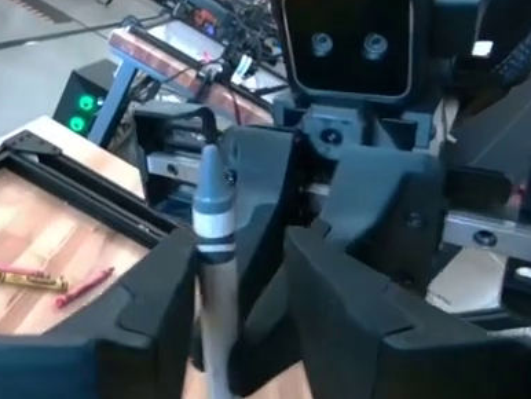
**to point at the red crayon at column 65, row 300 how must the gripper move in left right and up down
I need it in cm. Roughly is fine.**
15 left, 22 down

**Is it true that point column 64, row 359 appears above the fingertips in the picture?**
no

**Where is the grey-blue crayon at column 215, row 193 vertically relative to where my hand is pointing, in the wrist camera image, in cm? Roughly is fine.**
2 up

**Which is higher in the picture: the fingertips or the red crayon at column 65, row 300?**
the fingertips

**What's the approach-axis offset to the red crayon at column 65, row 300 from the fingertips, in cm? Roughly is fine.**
27

